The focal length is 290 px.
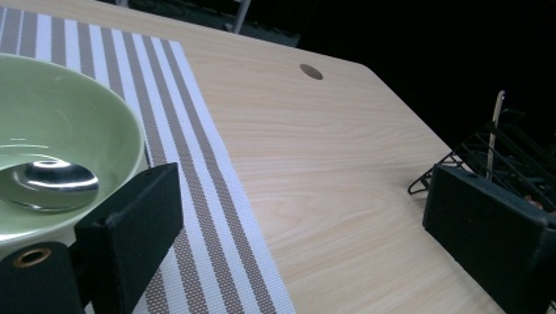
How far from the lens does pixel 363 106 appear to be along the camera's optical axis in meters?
0.530

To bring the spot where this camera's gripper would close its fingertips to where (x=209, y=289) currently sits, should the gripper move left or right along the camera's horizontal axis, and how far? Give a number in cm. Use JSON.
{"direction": "left", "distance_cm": 5.5}

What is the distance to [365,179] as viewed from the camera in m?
0.360

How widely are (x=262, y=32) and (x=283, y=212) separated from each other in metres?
2.478

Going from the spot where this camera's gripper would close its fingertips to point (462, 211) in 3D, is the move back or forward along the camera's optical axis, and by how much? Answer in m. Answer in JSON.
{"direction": "back", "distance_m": 0.032}

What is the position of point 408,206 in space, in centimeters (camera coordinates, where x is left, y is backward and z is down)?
(-16.7, -36.2, 6.2)

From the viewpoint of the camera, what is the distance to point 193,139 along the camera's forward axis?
0.278 meters

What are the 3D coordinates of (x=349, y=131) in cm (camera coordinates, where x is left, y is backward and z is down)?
(-10.9, -43.2, -3.9)

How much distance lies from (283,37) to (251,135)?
250.3 centimetres

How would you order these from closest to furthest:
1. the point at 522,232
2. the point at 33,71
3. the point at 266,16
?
1. the point at 522,232
2. the point at 33,71
3. the point at 266,16

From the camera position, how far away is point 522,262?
6.5 cm

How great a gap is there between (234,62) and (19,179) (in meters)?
0.320

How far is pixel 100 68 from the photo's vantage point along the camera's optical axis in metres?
0.288

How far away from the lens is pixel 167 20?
42.5 cm

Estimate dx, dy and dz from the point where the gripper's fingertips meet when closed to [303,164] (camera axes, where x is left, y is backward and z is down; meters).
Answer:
(-0.020, -0.214, 0.000)

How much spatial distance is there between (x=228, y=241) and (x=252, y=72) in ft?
0.936

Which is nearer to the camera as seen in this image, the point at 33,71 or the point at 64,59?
the point at 33,71

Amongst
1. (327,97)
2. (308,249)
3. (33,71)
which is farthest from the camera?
(327,97)

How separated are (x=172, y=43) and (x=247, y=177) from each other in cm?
23.4

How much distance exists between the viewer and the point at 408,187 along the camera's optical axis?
0.394 meters

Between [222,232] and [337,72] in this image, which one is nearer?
[222,232]

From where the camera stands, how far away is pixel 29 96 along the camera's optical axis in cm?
17.2

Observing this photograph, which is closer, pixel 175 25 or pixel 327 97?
pixel 175 25

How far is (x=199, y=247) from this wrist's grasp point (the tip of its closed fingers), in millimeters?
127

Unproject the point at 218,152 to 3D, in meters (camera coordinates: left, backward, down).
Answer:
(0.058, -0.280, -0.005)

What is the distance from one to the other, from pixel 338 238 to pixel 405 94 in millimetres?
1422

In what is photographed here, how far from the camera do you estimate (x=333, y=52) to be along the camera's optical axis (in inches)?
66.79
